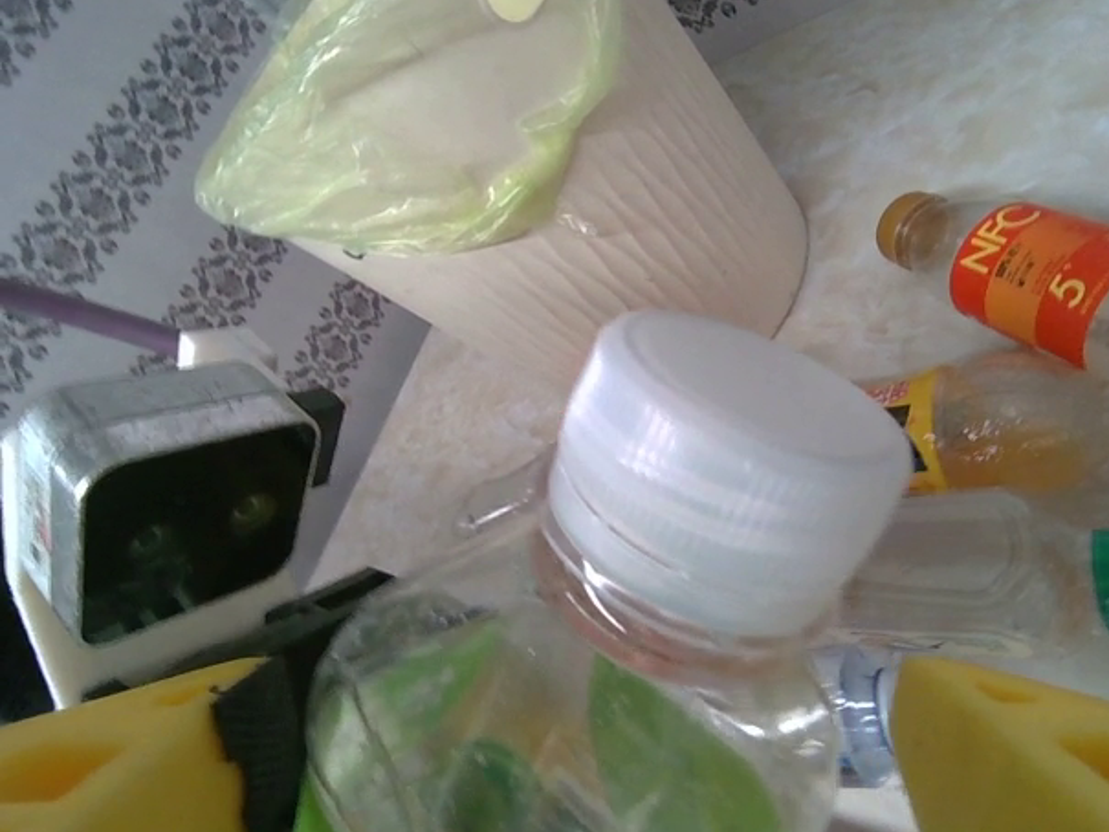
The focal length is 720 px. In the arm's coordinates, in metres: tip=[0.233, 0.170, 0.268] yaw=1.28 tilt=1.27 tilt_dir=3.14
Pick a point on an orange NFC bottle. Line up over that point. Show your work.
Orange NFC bottle: at (1045, 277)
Spot straight below the gripper: below the image
Error right in the image ≈ 0.080 m
Error up in the image ≈ 0.198 m
Image right, in the arm's axes = (cos(yaw), sin(yaw)) = (cos(1.28), sin(1.28)) = (0.287, 0.958)
Image up, in the arm's axes = (-sin(yaw), cos(yaw)) = (-0.958, 0.287)
Move = error right · image right + error up · image up = 0.080 · (0.287, 0.958) + 0.198 · (-0.958, 0.287) = (-0.167, 0.133) m
New position = tip + move = (0.233, 0.170) + (-0.167, 0.133) = (0.066, 0.303) m
Distance to move = √((-0.167)² + 0.133²) = 0.213 m
Lined up to begin with (within 0.02 m)? 0.213 ≥ 0.02, so no
